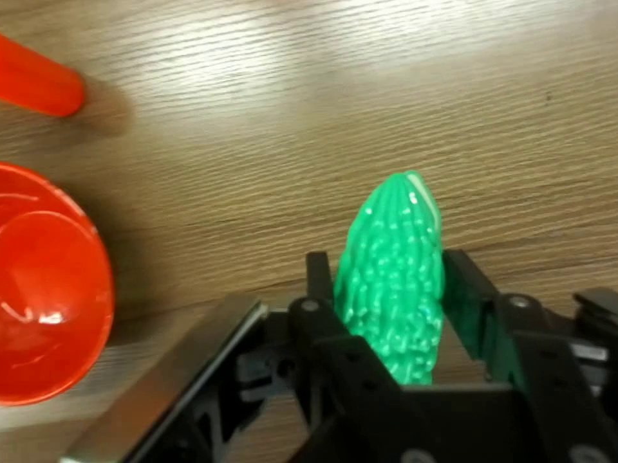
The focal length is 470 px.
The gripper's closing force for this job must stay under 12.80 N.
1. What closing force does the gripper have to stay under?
12.80 N
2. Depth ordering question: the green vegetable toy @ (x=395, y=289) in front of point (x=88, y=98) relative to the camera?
Yes
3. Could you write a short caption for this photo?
A black gripper holds a bumpy green object above a wood-grain surface, with a red bowl off to the left.
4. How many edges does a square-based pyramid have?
A square-based pyramid has eight edges.
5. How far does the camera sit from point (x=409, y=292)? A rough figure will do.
~15 cm
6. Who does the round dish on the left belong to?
I can't tell who owns it from the photo.
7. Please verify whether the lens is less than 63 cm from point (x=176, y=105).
Yes
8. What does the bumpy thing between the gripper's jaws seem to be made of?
It seems to be made of shiny plastic.
